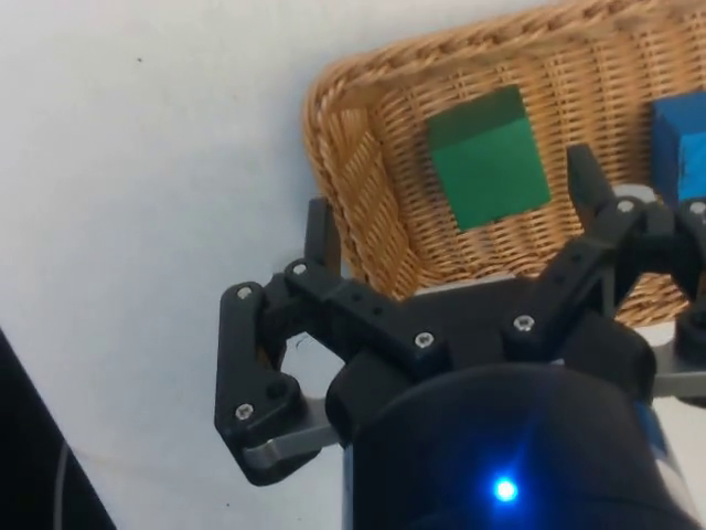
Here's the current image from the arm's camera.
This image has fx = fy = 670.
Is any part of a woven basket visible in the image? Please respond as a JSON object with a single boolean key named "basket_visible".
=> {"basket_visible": true}
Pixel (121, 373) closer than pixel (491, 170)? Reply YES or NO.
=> NO.
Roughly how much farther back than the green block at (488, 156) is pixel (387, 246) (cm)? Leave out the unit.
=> 7.1
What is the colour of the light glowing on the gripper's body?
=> Bright blue
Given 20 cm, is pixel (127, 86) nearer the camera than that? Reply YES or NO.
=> NO.
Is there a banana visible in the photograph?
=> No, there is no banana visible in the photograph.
